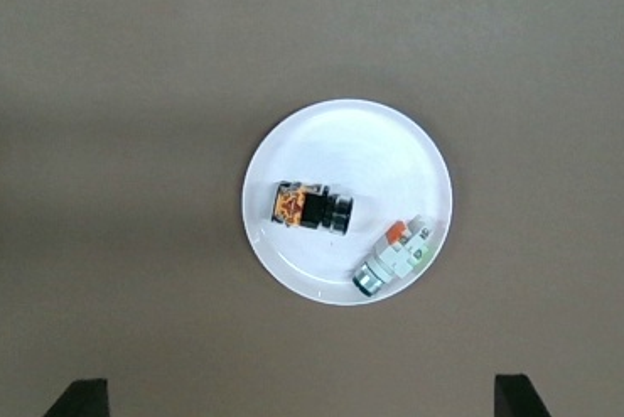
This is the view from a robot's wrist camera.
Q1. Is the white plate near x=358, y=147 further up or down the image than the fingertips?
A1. Up

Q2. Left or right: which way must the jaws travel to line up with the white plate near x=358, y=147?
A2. right

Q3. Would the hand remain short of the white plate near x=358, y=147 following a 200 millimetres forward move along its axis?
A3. Yes

